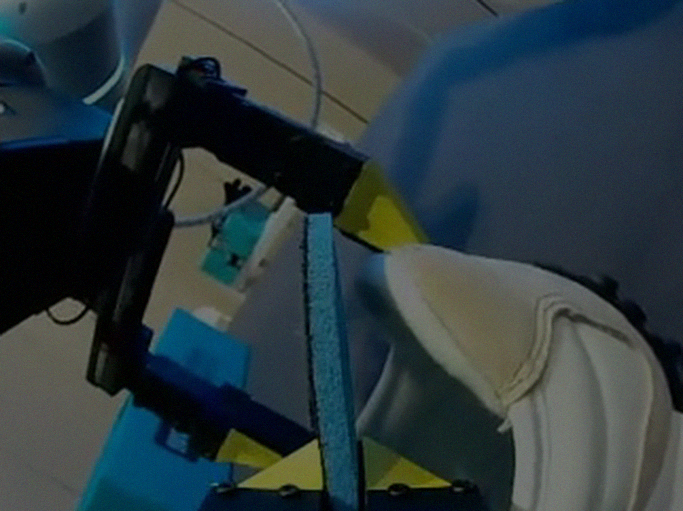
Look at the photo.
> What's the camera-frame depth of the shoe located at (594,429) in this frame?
Along the camera's viewing axis, the shoe located at (594,429) is 3.1 inches out.
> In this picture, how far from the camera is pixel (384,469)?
From the viewpoint of this photo, pixel (384,469) is 3.6 inches away.
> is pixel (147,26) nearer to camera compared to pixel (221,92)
No.
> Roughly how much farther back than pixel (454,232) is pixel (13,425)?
Pixel (13,425) sits deeper in the scene than pixel (454,232), by 51.0 inches.
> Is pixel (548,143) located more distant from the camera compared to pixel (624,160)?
Yes.
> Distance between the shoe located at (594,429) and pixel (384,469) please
The shoe located at (594,429) and pixel (384,469) sit about 1.9 inches from each other.
